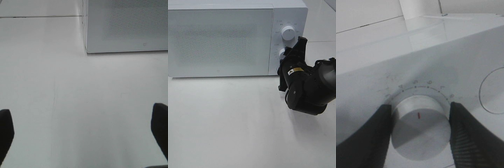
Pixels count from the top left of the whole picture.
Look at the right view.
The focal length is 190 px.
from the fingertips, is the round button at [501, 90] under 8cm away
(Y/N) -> Y.
